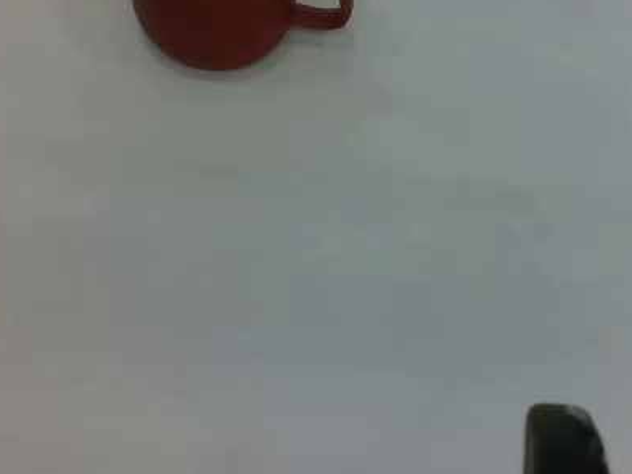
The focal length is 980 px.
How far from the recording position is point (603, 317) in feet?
1.65

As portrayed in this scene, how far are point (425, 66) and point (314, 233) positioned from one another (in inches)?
5.21

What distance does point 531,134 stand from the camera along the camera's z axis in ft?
1.83

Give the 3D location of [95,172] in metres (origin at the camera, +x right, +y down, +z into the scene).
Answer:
(-0.119, -0.035, 0.542)

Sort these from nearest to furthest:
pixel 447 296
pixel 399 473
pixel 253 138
pixel 399 473
pixel 447 296
pixel 253 138

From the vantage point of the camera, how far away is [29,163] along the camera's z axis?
54.6 cm

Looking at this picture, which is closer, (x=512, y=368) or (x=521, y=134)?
(x=512, y=368)

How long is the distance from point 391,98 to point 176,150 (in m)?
0.13

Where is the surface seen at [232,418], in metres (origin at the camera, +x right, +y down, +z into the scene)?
(-0.040, 0.087, 0.476)

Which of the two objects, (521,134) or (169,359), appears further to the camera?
(521,134)

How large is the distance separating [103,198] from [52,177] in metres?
0.03

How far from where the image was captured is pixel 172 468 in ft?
1.53

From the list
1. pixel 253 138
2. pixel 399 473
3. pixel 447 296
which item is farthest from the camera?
pixel 253 138

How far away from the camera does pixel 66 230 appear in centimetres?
52.5

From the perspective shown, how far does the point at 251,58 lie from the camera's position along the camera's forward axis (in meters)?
0.57

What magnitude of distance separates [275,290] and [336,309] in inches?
1.31

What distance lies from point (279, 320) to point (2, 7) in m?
0.26

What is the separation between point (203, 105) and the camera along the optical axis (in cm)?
56.5

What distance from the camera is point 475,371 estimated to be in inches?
19.19

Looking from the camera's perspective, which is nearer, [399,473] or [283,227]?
[399,473]

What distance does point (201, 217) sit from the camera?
529 millimetres

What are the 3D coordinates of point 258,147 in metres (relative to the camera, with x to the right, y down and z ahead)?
(-0.033, -0.051, 0.552)

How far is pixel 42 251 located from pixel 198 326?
93 mm
